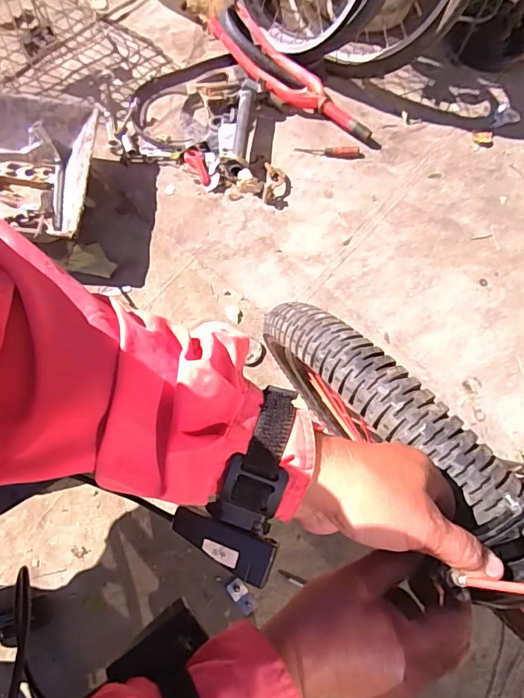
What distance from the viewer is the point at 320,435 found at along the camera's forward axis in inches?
11.48

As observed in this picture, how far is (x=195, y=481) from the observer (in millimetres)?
261

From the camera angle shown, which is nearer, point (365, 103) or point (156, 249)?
point (156, 249)

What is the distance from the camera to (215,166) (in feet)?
3.33

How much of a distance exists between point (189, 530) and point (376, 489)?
12.1 centimetres

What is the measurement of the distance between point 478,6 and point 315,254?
666 millimetres

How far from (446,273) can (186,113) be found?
677 millimetres

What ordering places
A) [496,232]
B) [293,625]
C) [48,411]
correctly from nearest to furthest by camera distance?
[48,411]
[293,625]
[496,232]

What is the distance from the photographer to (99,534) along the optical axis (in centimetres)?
71.9

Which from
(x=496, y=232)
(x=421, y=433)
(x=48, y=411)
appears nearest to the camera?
(x=48, y=411)

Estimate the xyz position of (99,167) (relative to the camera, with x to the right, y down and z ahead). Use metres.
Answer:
(-0.359, -0.392, 1.003)

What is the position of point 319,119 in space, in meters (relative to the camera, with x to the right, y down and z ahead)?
(0.123, -0.518, 1.107)

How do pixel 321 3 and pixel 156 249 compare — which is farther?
pixel 321 3

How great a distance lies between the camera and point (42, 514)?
71.0cm

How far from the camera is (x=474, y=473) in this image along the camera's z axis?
1.138ft

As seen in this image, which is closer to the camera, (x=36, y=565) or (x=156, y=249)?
(x=36, y=565)

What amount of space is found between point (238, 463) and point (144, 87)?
1.07m

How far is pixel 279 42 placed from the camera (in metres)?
1.15

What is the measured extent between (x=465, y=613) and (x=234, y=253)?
2.579ft

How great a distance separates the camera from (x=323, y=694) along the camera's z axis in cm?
28.7

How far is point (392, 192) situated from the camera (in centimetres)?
106.8

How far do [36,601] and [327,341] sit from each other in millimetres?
595

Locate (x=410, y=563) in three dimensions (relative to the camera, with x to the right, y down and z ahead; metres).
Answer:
(0.101, 0.151, 0.325)
